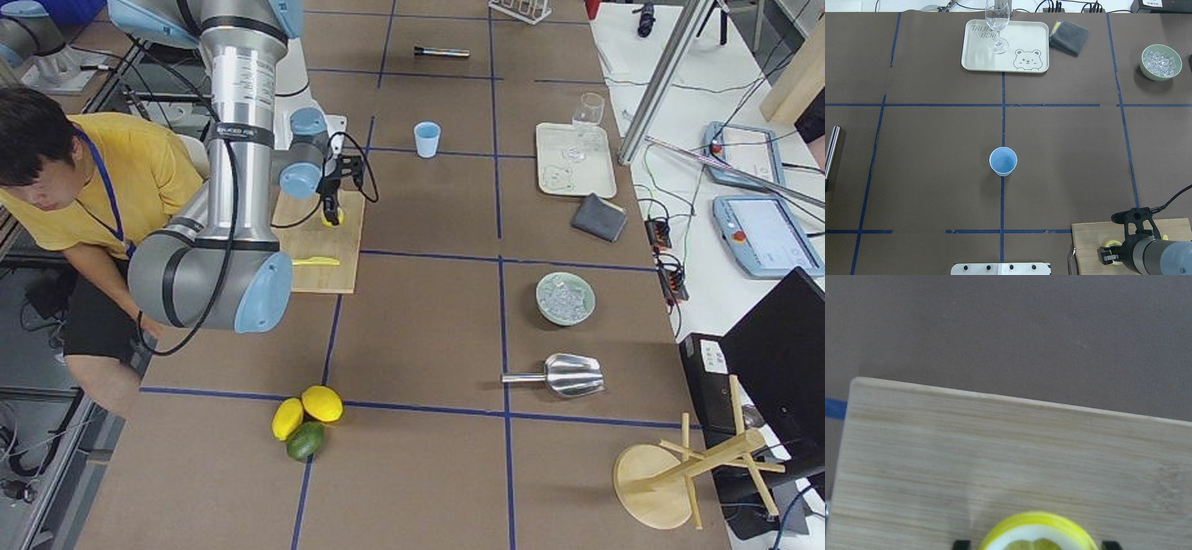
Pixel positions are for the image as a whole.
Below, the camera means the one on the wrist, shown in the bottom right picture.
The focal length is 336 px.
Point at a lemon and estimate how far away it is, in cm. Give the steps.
Pixel: (1038, 532)
Endpoints: (990, 530), (1085, 530)
Span in pixels = 1085 - 990 = 95 px
True span ≈ 4.3 cm
Distance from the camera = focal length · true span / span in pixels = 336 · 4.3 / 95 = 15.2 cm
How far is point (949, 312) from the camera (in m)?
0.18
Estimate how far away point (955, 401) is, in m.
0.16
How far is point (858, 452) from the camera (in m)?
0.16
